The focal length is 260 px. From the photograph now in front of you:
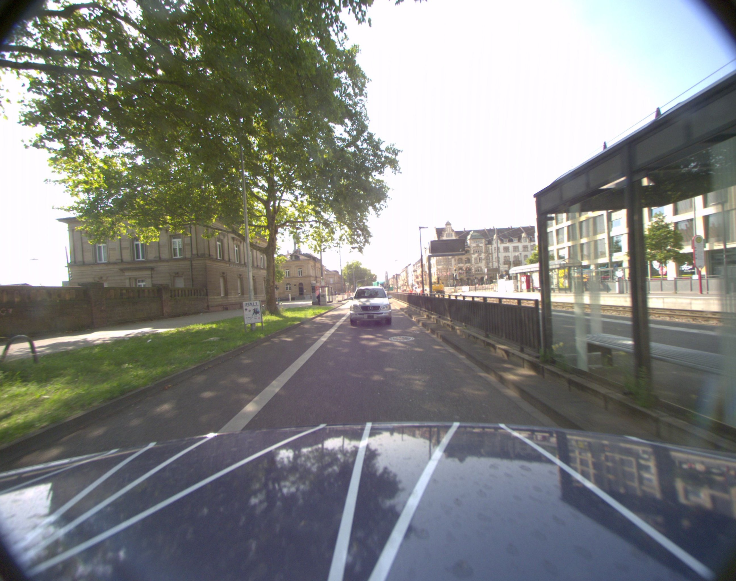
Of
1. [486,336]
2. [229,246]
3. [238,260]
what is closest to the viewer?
[486,336]

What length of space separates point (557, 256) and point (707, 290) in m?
40.9

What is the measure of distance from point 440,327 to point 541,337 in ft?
18.6

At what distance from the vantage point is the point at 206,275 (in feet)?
79.6

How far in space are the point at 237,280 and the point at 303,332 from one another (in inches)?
893

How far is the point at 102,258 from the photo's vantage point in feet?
81.3

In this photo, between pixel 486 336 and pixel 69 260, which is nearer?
pixel 486 336

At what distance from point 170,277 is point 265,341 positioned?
22.1m

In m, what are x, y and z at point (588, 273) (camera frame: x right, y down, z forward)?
(3.21, -0.29, 3.78)

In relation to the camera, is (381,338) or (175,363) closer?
(175,363)

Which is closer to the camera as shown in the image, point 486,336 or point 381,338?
point 486,336

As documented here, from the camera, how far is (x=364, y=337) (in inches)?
364

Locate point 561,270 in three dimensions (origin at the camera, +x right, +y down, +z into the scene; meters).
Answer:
(17.76, -2.13, 23.95)

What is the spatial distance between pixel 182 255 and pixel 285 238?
9580 mm

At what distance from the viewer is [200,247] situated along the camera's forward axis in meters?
24.2

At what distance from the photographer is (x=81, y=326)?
45.1ft

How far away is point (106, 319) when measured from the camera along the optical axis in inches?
592

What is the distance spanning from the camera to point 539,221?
12.4 feet

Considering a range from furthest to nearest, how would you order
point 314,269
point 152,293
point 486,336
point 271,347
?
point 314,269 > point 152,293 > point 271,347 > point 486,336

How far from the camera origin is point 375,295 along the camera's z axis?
13938 mm

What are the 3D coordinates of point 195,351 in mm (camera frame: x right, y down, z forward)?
(-5056, 1680, 7502)

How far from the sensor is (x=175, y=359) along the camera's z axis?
6646mm

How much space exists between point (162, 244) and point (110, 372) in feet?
80.0
